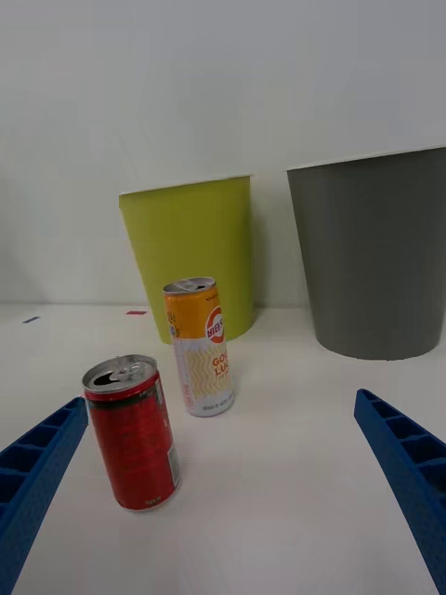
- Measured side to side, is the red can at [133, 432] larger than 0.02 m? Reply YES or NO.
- YES
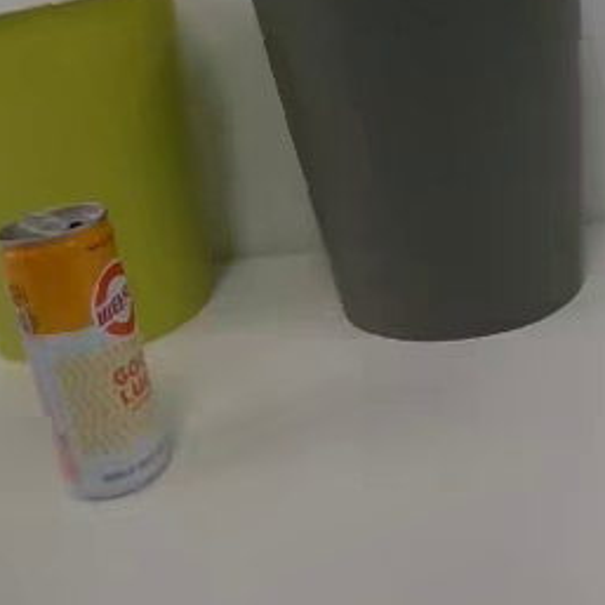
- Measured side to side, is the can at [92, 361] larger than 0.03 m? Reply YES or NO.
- YES
